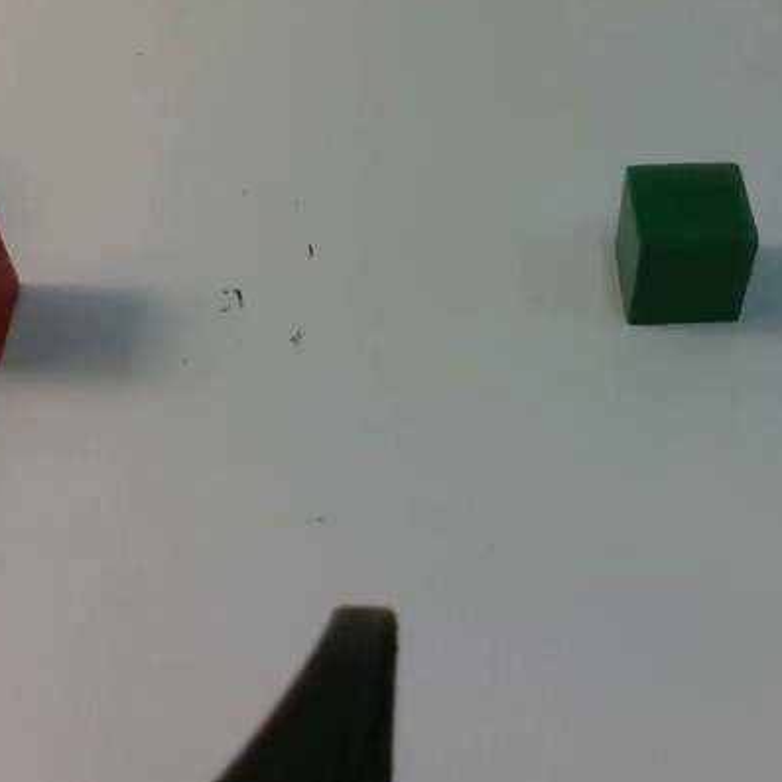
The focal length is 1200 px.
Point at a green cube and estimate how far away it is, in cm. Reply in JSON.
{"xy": [686, 249], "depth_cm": 48.6}
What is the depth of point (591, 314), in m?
0.525
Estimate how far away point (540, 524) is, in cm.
45.4
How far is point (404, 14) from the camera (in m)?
0.674
